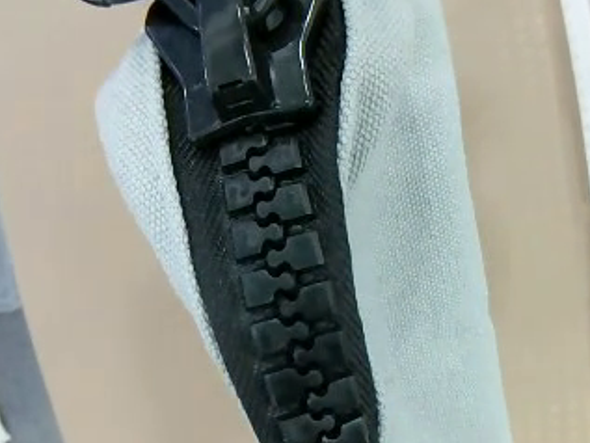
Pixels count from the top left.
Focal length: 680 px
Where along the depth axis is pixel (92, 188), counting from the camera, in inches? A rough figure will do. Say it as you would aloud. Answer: nineteen inches
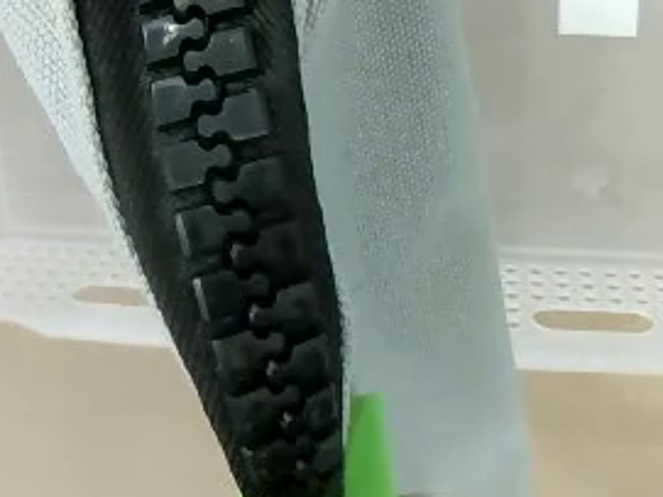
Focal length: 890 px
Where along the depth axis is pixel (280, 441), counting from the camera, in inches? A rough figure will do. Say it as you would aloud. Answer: five inches
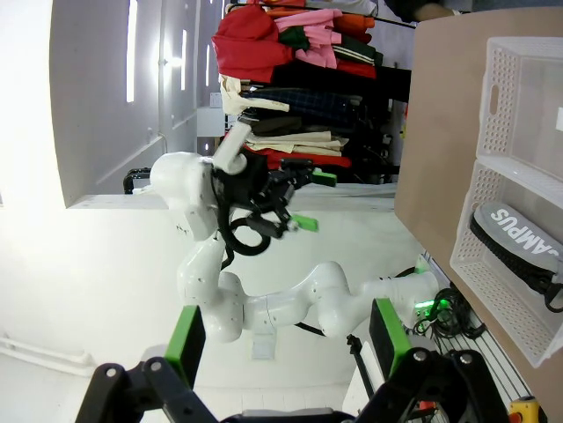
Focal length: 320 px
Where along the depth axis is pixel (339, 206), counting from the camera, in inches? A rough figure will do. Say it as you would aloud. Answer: eighty inches
